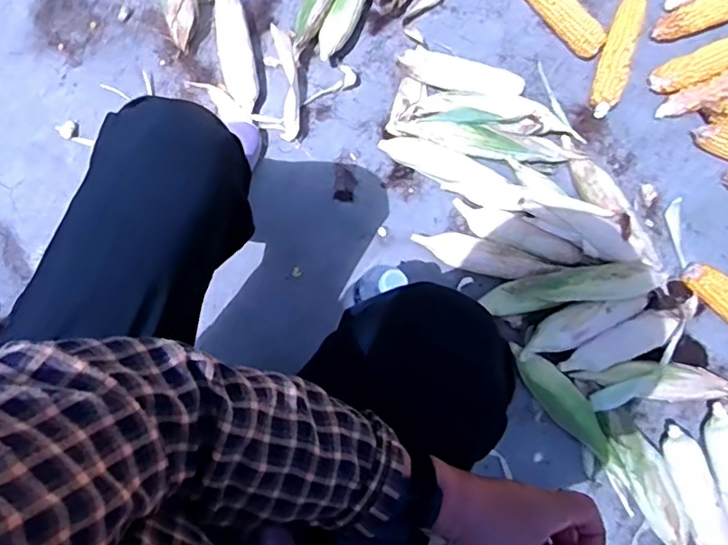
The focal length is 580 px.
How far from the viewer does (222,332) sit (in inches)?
34.02

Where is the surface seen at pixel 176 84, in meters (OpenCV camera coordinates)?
(-0.304, -0.306, 0.895)

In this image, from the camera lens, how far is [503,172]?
93.2 centimetres

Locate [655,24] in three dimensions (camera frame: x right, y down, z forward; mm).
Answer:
(481, -416, 1018)

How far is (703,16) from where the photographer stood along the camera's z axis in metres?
1.022

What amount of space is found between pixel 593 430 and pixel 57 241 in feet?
2.472

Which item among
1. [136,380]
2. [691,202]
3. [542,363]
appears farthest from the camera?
[691,202]

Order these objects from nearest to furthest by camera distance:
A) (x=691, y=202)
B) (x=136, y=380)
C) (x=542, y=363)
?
1. (x=136, y=380)
2. (x=542, y=363)
3. (x=691, y=202)

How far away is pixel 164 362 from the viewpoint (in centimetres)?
30.5

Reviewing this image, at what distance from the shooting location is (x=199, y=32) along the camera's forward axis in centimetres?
91.4

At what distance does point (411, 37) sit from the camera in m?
0.972

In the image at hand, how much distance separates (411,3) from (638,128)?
432mm

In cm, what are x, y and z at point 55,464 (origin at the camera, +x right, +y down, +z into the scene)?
(-11.8, 7.3, 21.0)

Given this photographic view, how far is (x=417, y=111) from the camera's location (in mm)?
922

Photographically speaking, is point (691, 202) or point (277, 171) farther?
point (691, 202)

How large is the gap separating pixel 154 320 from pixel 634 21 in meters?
0.931

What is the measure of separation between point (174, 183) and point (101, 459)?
10.15 inches

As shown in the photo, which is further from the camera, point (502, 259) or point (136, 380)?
point (502, 259)

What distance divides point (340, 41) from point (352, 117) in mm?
124

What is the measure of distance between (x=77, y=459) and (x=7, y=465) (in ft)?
0.096

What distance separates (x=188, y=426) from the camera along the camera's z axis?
0.295 meters

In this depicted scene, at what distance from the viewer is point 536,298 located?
881 millimetres

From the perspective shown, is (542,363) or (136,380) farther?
(542,363)
